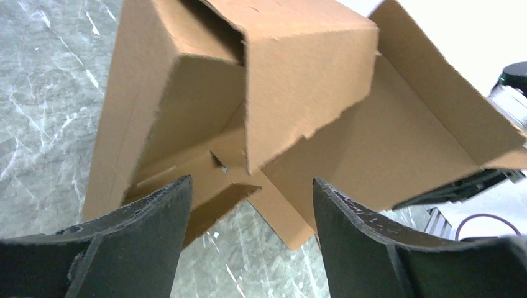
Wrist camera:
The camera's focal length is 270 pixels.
### Gripper pointing at the box at (277, 88) with under 20 millimetres of offset from its axis?
no

### In the direction the gripper is pointing, how far off is the box at (277, 88)? Use mm. Just the number.
19

